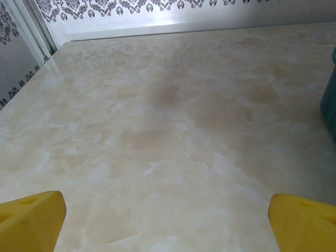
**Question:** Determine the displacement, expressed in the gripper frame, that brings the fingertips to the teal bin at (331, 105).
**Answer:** Right: 0.145 meters / up: 0.011 meters / forward: 0.102 meters.

